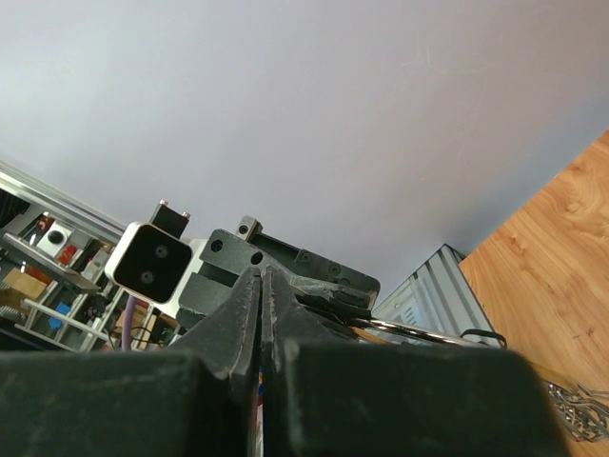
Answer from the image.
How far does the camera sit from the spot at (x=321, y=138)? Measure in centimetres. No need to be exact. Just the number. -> 63
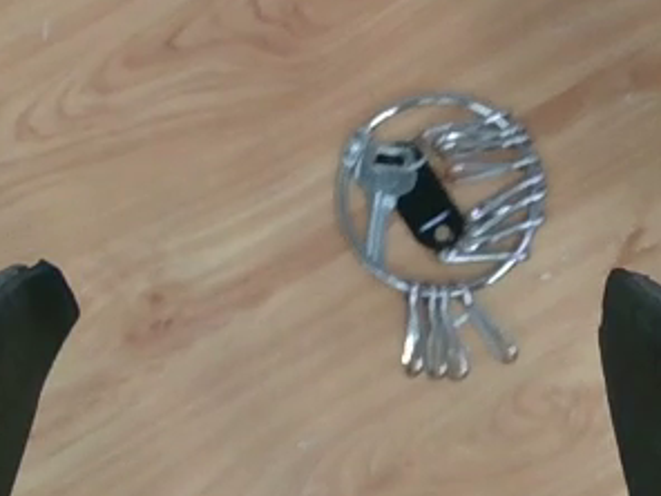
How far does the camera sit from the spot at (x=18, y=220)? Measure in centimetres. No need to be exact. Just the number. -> 41
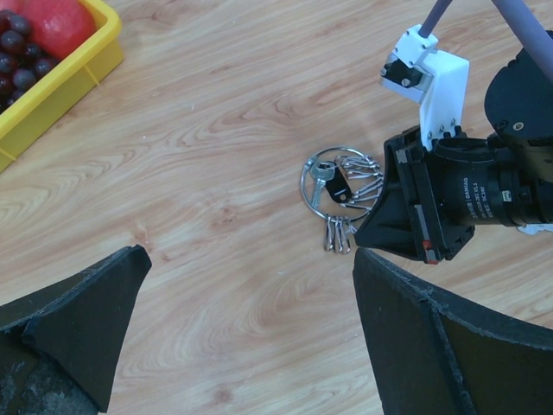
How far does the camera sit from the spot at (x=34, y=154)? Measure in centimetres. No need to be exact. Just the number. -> 40
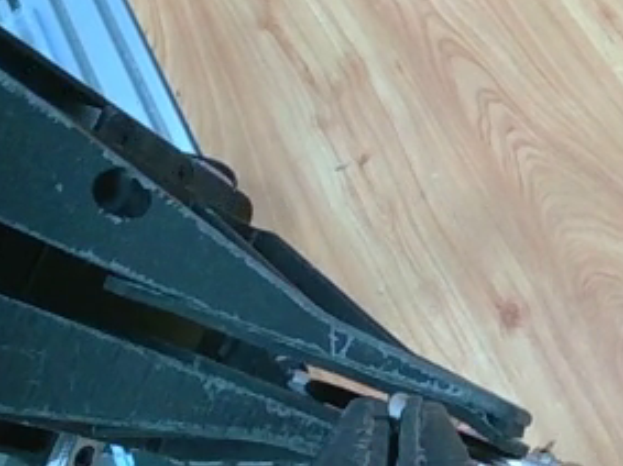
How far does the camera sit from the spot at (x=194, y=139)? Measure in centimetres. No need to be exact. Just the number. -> 62
